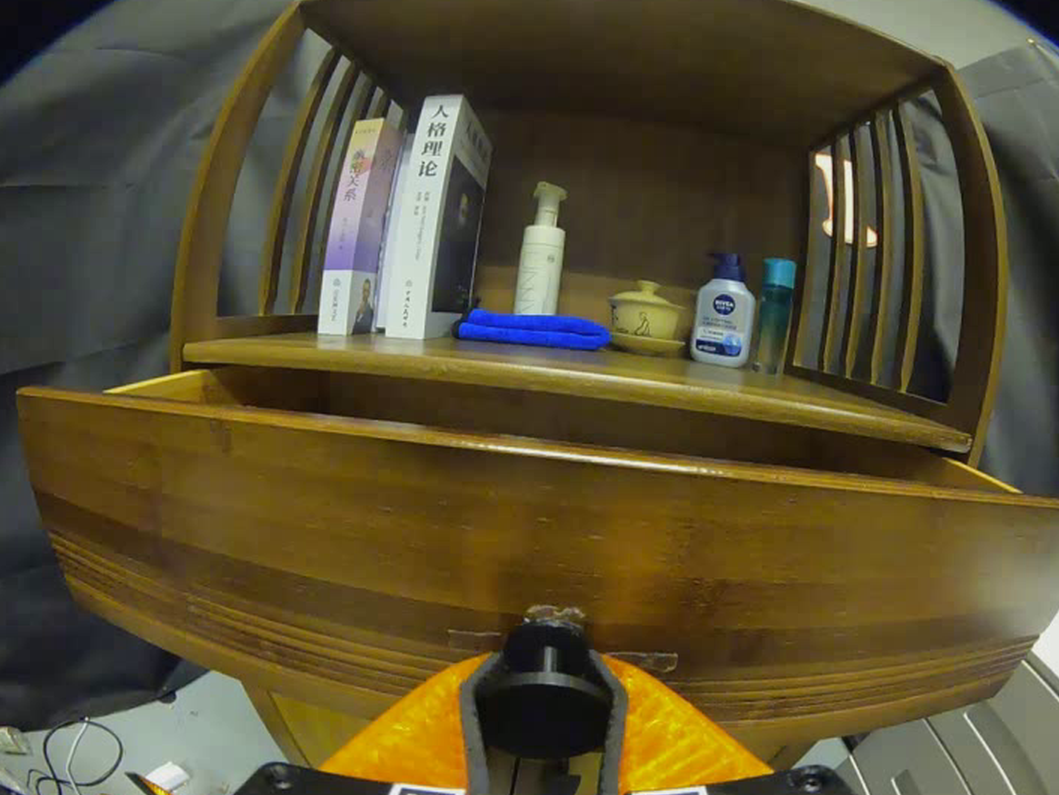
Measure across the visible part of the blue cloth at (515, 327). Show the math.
Real size: about 13.3 cm
Edges: (459, 322), (609, 336)
Apparent size = sqrt((609 - 459)^2 + (336 - 322)^2) = 151 px
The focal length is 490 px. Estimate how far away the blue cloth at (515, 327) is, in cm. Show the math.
Depth = focal length * real size / apparent size = 490 * 13.3 / 151 = 43.2 cm
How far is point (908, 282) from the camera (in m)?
0.299
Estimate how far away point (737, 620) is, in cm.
14.3
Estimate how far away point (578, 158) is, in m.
0.492
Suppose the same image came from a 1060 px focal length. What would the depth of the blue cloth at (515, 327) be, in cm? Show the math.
Depth = focal length * real size / apparent size = 1060 * 13.3 / 151 = 93.4 cm
